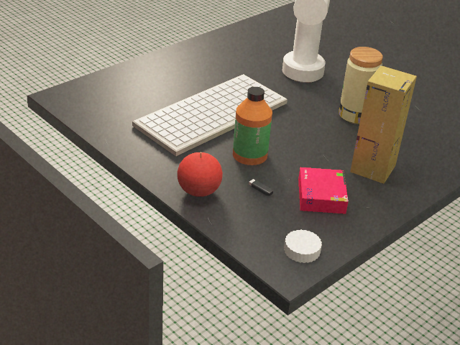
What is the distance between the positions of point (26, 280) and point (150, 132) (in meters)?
0.412

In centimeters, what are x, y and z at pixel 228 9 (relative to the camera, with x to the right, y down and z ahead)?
(-0.6, -83.2, 388.2)

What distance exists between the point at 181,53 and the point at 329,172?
0.547 m

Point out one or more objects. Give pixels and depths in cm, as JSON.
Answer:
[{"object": "jar", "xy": [357, 81], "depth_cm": 147.0}, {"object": "box", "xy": [382, 123], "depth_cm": 131.0}]

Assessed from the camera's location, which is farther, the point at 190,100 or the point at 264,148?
the point at 190,100

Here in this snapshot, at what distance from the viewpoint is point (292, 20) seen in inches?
74.83

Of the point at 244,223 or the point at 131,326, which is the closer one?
the point at 131,326

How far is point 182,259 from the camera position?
2383 millimetres

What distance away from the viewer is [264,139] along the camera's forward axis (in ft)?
4.498

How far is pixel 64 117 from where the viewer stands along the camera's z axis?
148.4 centimetres

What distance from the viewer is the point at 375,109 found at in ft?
4.276

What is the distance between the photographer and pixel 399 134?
4.415ft

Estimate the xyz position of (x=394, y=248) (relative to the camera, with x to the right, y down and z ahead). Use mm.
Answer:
(538, 248, 2488)

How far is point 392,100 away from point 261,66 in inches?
18.93

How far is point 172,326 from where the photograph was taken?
2160mm

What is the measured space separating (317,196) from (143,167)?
31.9cm

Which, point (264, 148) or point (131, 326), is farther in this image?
point (264, 148)

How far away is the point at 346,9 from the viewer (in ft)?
6.471
